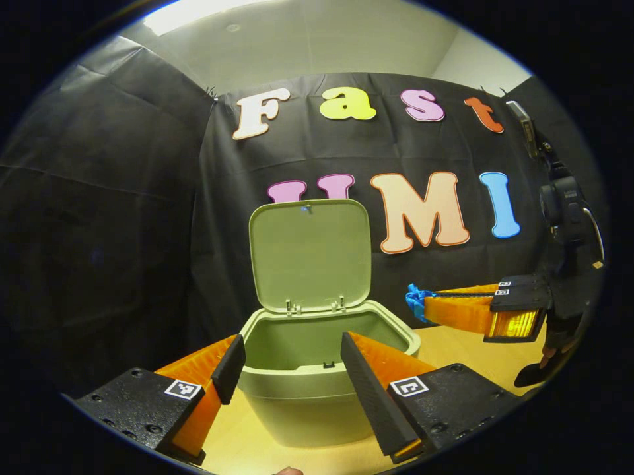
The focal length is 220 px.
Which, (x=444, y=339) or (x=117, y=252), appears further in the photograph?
(x=444, y=339)

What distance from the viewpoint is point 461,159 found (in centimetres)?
62.2

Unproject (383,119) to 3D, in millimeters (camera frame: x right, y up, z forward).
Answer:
(274, 519, 677)

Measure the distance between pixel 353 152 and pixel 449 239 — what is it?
0.477m

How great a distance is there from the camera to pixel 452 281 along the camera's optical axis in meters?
0.632

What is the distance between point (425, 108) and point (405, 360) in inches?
38.91

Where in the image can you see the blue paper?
[415,300]

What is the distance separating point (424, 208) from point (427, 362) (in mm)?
541

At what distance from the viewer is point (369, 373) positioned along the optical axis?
0.085 metres

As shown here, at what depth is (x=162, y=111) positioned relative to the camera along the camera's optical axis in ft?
1.536

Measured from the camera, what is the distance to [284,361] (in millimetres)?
333

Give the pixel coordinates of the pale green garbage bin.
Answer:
[294,402]

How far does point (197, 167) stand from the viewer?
0.733 metres

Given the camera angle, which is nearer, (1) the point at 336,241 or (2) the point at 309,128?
(1) the point at 336,241

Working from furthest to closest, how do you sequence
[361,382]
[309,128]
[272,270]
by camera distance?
[309,128]
[272,270]
[361,382]

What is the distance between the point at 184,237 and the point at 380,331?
72.7 centimetres

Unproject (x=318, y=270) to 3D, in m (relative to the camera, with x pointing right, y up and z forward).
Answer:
(0.003, -0.059, 0.333)

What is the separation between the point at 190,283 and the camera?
2.278 feet

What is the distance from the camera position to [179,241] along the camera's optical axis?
0.643 metres
